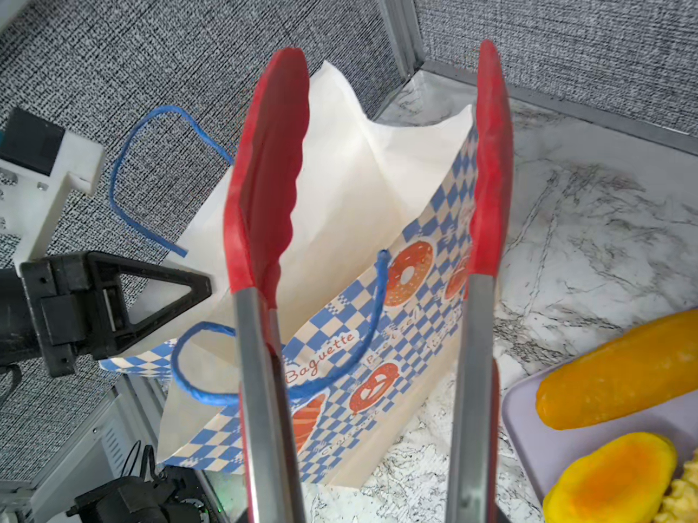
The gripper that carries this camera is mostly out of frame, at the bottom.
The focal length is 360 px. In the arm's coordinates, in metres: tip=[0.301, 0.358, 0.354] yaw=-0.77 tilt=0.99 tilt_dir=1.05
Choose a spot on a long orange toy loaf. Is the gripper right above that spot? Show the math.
Long orange toy loaf: at (690, 348)
Where the gripper would land: (484, 513)
Gap right in the image ≈ 0.198 m
Gap up in the image ≈ 0.121 m
Image right, in the arm's axes = (cos(yaw), sin(yaw)) = (cos(-0.77), sin(-0.77)) = (0.718, -0.696)
Image up, in the arm's axes = (-sin(yaw), cos(yaw)) = (0.696, 0.718)
Move = gap right × image right + gap up × image up = 0.198 × (0.718, -0.696) + 0.121 × (0.696, 0.718) = (0.226, -0.051) m
New position = tip + move = (0.301, 0.358) + (0.226, -0.051) = (0.527, 0.307) m
Length of the move = √(0.226² + (-0.051)²) = 0.232 m
Lined up (within 0.02 m)? 0.232 ≥ 0.02, so no
